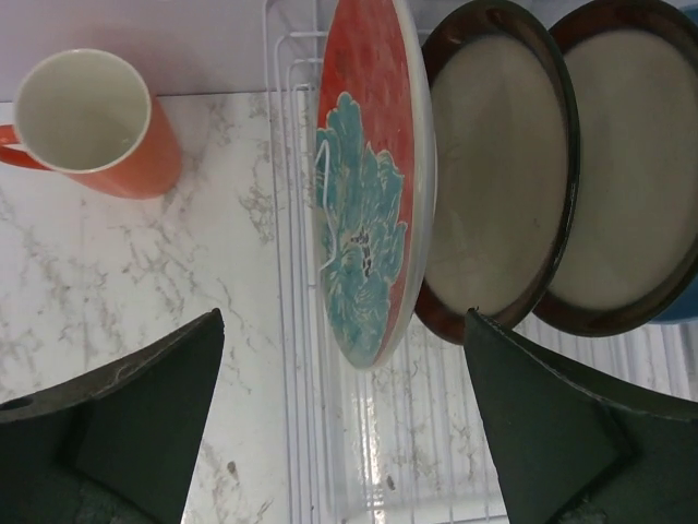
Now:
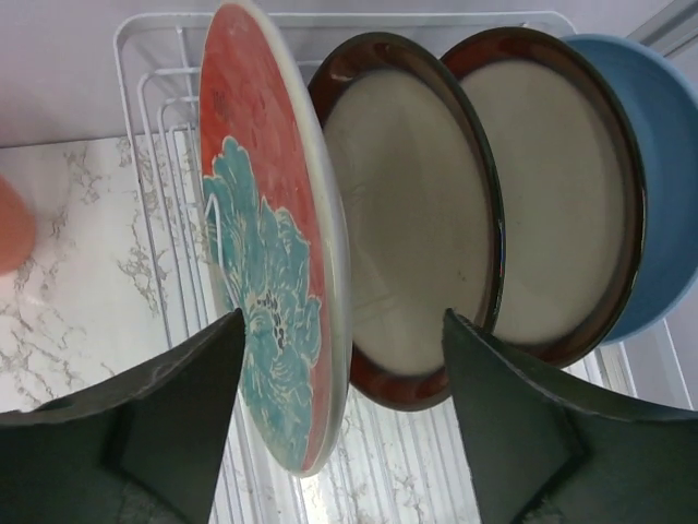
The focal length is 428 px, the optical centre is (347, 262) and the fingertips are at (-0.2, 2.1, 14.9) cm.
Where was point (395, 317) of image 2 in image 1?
[470, 264]
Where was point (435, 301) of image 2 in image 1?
[509, 247]
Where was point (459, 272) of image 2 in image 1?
[535, 220]
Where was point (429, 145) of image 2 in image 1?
[523, 104]
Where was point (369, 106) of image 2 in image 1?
[475, 67]
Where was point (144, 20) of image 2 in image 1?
out of view
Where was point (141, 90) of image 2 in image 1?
[277, 50]
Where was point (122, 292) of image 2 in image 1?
[239, 222]
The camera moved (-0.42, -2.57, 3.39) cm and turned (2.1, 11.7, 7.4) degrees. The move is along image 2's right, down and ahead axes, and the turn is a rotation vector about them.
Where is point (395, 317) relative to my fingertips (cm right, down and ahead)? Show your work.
Same point in image 1: (470, 264)
Lens distortion: small
Corrected for the turn = (470, 264) rotated by (-2.1, -11.7, -7.4) degrees = (380, 270)
Disparity in y = 270 - 317 = -47 px
Pixels from centre = 270 - 262 = 8 px
Depth = (focal length * move down - pixels from centre * move ahead) / disparity = (428 * (-2.57) - 8 * 3.39) / (-47) = (-1099.96 - 27.12) / (-47) = -1127.08 / (-47) = 24.0 cm
Right of the camera = (x - centre x) * depth / focal length = (395 - 347) * 24.0 / 428 = 2.7 cm
Down from the camera = (y - centre y) * depth / focal length = (317 - 262) * 24.0 / 428 = 3.1 cm
Offset = (right, down, depth) - fingertips = (2.7, 3.1, 24.0) - (-0.2, 2.1, 14.9) = (2.9, 1.0, 9.1) cm
Between the fingers? no
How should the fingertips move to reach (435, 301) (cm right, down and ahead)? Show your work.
Same point in image 1: (509, 247)
Lens distortion: small
Corrected for the turn = (509, 247) rotated by (-2.1, -11.7, -7.4) degrees = (413, 249)
Disparity in y = 249 - 301 = -52 px
Pixels from centre = 249 - 262 = -13 px
Depth = (focal length * move down - pixels from centre * move ahead) / disparity = (428 * (-2.57) - (-13) * 3.39) / (-52) = (-1099.96 - (-44.07)) / (-52) = -1055.89 / (-52) = 20.3 cm
Right of the camera = (x - centre x) * depth / focal length = (435 - 347) * 20.3 / 428 = 4.2 cm
Down from the camera = (y - centre y) * depth / focal length = (301 - 262) * 20.3 / 428 = 1.8 cm
Offset = (right, down, depth) - fingertips = (4.2, 1.8, 20.3) - (-0.2, 2.1, 14.9) = (4.4, -0.3, 5.4) cm
Between the fingers? no
